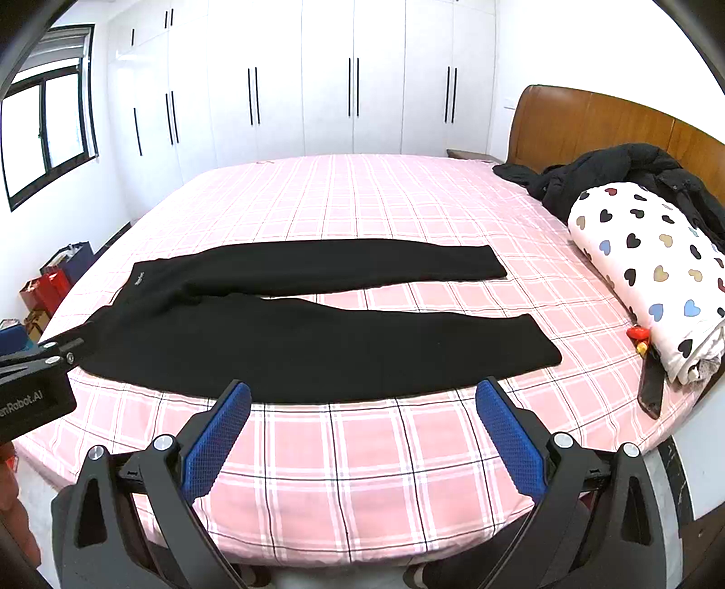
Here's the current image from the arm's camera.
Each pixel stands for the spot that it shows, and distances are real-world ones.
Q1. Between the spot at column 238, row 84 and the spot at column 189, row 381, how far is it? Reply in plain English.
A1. Straight-line distance, the spot at column 189, row 381 to the spot at column 238, row 84: 1981 millimetres.

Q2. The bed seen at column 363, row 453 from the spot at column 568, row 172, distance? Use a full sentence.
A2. Going straight from the bed seen at column 363, row 453 to the spot at column 568, row 172 covers 1003 millimetres.

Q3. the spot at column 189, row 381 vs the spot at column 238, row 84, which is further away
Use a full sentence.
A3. Looking at the spot at column 189, row 381 and the spot at column 238, row 84, the one further back is the spot at column 238, row 84.

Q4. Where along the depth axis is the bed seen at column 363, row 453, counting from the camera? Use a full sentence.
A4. The scene depth at the bed seen at column 363, row 453 is 265 millimetres.

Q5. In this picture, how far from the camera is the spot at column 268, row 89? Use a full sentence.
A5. The spot at column 268, row 89 lies at roughly 1404 millimetres from the camera.

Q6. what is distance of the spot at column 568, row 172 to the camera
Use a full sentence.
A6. Relative to the camera, the spot at column 568, row 172 sits at a depth of 683 millimetres.

